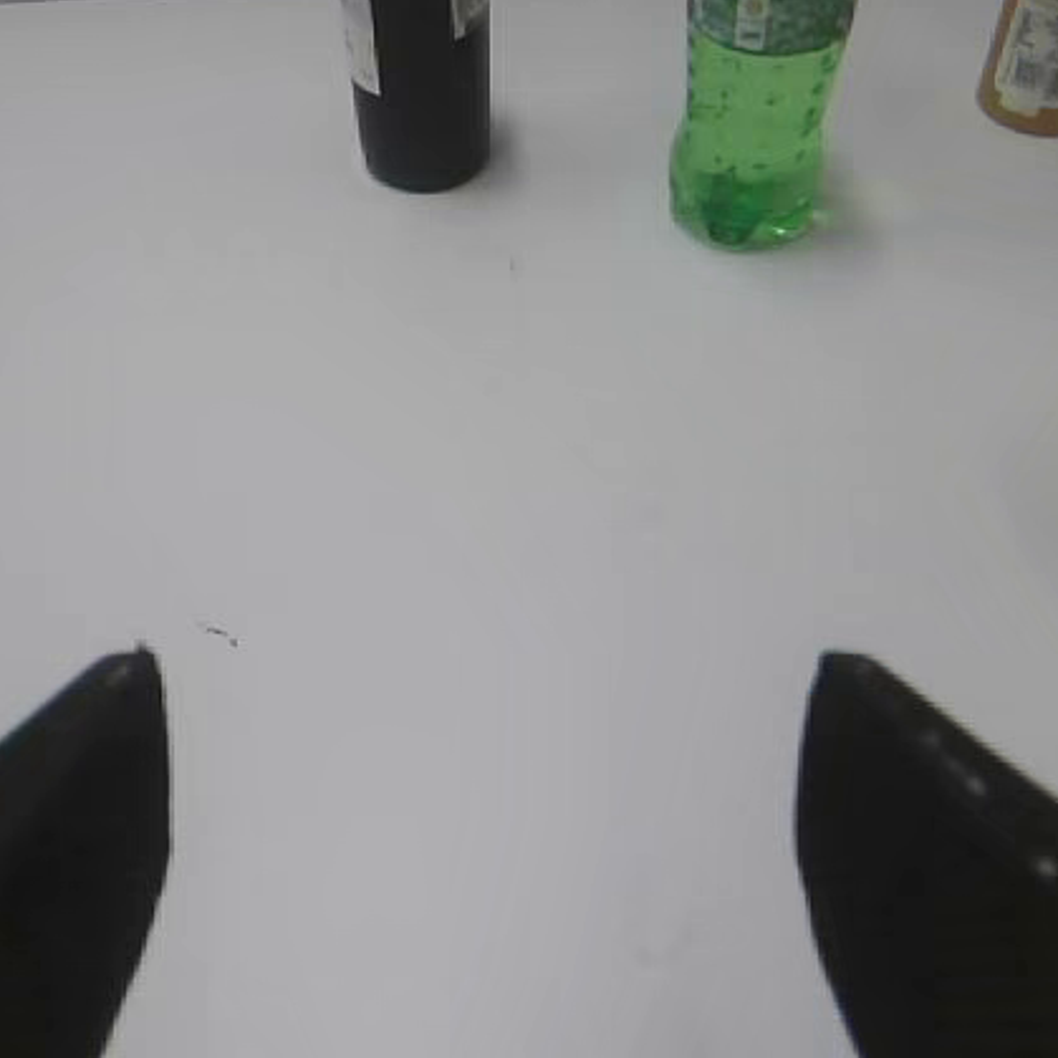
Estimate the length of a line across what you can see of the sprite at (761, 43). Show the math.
Actual size ≈ 5.4 cm
Edge pixels: (687, 36), (843, 51)
Size in pixels = sqrt((843 - 687)^2 + (51 - 36)^2) = 157 px
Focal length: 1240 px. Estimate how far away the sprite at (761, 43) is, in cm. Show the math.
Distance from the camera = focal length * actual size / size in pixels = 1240 * 5.4 / 157 = 42.6 cm
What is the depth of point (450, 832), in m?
0.328
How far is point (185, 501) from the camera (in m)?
0.408
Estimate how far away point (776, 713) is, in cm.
35.0
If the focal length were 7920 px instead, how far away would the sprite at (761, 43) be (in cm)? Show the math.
Distance from the camera = focal length * actual size / size in pixels = 7920 * 5.4 / 157 = 272.4 cm
